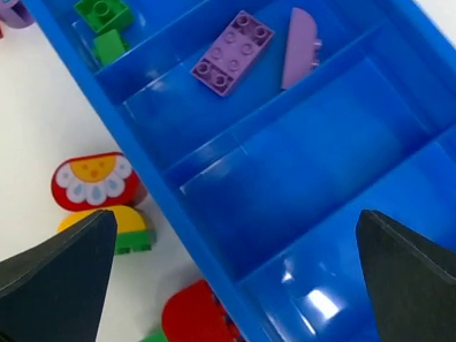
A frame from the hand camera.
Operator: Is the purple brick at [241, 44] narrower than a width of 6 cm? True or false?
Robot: true
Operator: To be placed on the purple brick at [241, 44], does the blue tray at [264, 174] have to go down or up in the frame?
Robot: up
